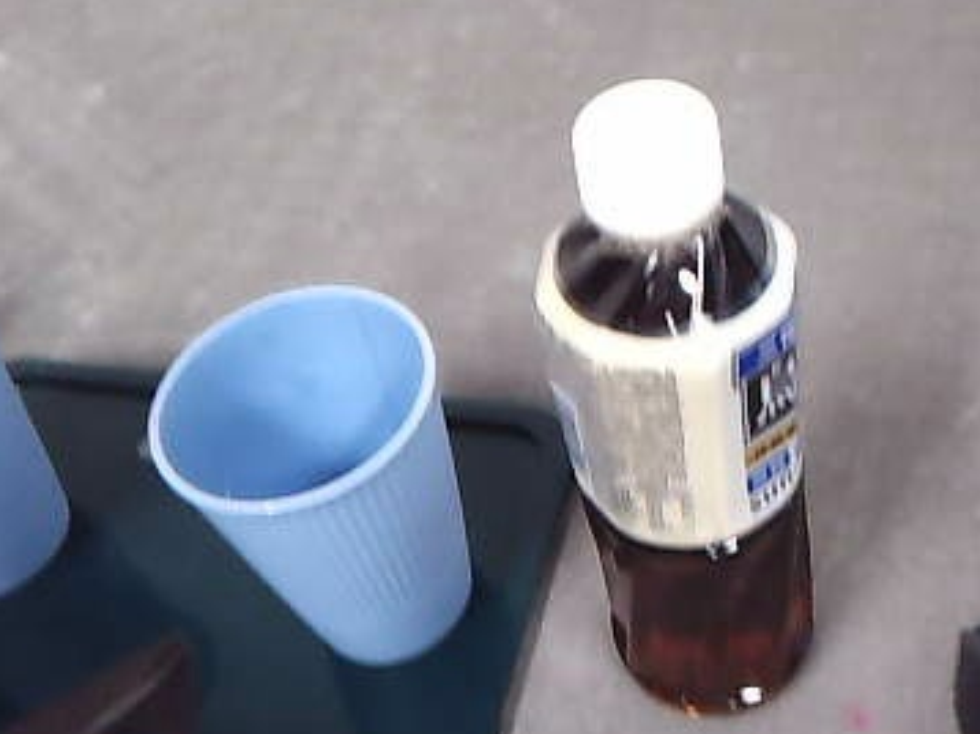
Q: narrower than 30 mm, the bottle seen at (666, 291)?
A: no
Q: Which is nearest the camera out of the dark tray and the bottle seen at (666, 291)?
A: the bottle
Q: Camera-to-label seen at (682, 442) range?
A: 282 mm
